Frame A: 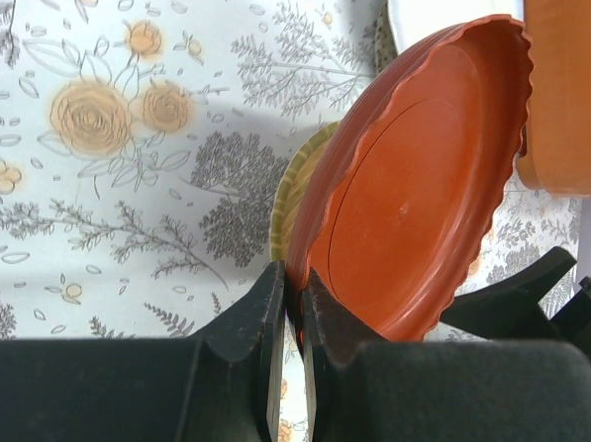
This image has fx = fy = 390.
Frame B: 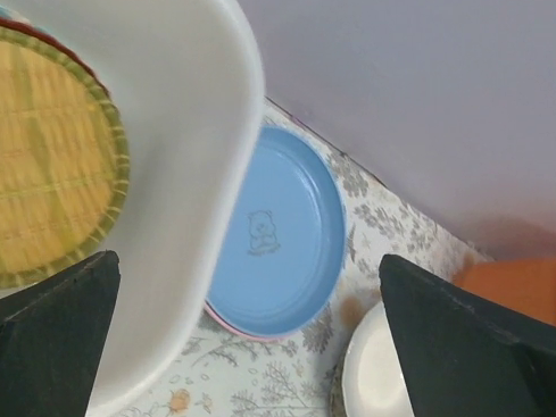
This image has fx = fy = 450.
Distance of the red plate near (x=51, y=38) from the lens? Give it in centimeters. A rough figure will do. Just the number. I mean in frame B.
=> 32
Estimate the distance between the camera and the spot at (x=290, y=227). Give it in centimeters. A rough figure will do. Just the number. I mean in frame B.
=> 46
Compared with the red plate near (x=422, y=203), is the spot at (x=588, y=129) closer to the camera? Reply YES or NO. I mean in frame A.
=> NO
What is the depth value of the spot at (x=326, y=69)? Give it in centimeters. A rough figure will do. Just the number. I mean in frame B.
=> 43
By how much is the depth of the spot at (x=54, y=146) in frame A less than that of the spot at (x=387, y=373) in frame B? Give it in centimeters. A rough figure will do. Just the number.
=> 35
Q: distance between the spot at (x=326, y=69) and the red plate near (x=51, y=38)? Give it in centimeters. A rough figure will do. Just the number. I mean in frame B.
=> 24
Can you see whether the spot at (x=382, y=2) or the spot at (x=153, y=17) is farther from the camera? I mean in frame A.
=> spot at (x=382, y=2)
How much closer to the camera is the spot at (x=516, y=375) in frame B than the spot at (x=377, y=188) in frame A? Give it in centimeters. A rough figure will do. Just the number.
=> 9
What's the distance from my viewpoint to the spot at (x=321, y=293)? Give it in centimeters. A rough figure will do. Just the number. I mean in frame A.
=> 11
